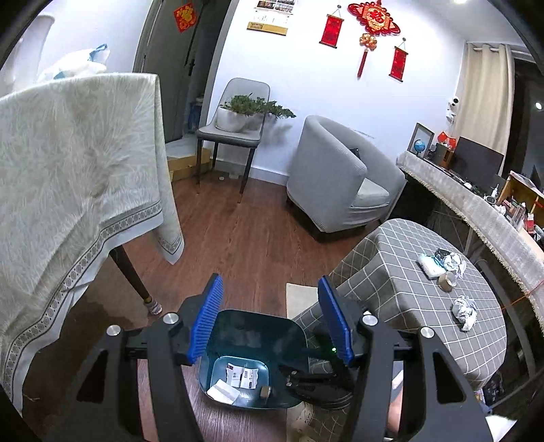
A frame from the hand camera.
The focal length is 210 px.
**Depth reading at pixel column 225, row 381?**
The range from the camera to pixel column 225, row 381 is 0.50 m.

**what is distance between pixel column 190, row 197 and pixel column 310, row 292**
Measured point to point, pixel column 190, row 197 and pixel column 310, row 292 are 0.96 m apart.

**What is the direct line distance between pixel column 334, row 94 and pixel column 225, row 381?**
Straight-line distance, pixel column 334, row 94 to pixel column 225, row 381: 1.86 m.

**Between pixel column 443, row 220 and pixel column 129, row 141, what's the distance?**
As the crow flies, pixel column 443, row 220 to pixel column 129, row 141 is 2.12 m.

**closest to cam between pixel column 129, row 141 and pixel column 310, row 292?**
Looking at pixel column 129, row 141 and pixel column 310, row 292, the camera sits closer to pixel column 129, row 141.

